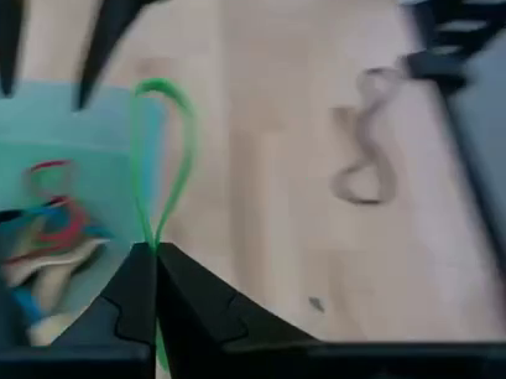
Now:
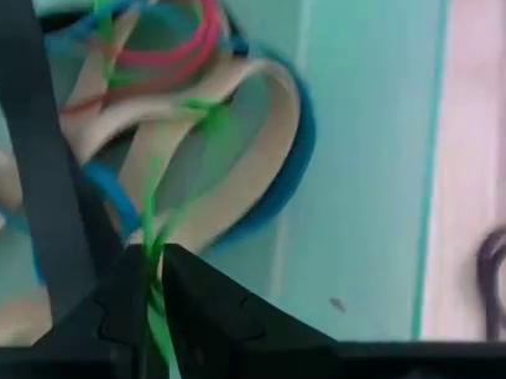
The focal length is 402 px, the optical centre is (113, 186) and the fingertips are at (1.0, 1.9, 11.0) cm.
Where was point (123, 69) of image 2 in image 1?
[37, 242]
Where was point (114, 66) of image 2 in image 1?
[32, 240]
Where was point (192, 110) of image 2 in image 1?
[71, 262]
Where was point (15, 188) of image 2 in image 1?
out of view
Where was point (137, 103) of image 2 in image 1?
[42, 258]
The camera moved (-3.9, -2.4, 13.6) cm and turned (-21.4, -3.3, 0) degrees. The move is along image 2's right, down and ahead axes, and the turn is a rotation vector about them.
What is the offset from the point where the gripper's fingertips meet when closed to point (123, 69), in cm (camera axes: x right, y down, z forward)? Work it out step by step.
Match in image 1: (37, 242)
Lens distortion: small
Without the rotation = (37, 242) rotated by (21.4, 3.3, 0) degrees = (60, 90)
Shift in x = 60 - 123 = -63 px
Pixels from centre = 60 - 113 = -53 px
Depth = (focal length * move right - pixels from centre * move ahead) / shift = (402 * (-3.9) - (-53) * 13.6) / (-63) = (-1567.8 - (-720.8)) / (-63) = -847 / (-63) = 13.4 cm
Right of the camera = (x - centre x) * depth / focal length = (123 - 113) * 13.4 / 402 = 0.3 cm
Down from the camera = (y - centre y) * depth / focal length = (69 - 186) * 13.4 / 402 = -3.9 cm
Offset = (right, down, depth) - fingertips = (0.3, -3.9, 13.4) - (1.0, 1.9, 11.0) = (-0.7, -5.8, 2.4) cm
If I closed now, would that point be between the fingertips? no
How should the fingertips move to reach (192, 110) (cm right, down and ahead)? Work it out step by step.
Match in image 1: (71, 262)
Lens distortion: small
Without the rotation = (71, 262) rotated by (21.4, 3.3, 0) degrees = (95, 110)
Shift in x = 95 - 192 = -97 px
Pixels from centre = 95 - 113 = -18 px
Depth = (focal length * move right - pixels from centre * move ahead) / shift = (402 * (-3.9) - (-18) * 13.6) / (-97) = (-1567.8 - (-244.8)) / (-97) = -1323 / (-97) = 13.6 cm
Right of the camera = (x - centre x) * depth / focal length = (192 - 113) * 13.6 / 402 = 2.7 cm
Down from the camera = (y - centre y) * depth / focal length = (110 - 186) * 13.6 / 402 = -2.6 cm
Offset = (right, down, depth) - fingertips = (2.7, -2.6, 13.6) - (1.0, 1.9, 11.0) = (1.7, -4.5, 2.6) cm
If I closed now, would that point be between the fingertips? no
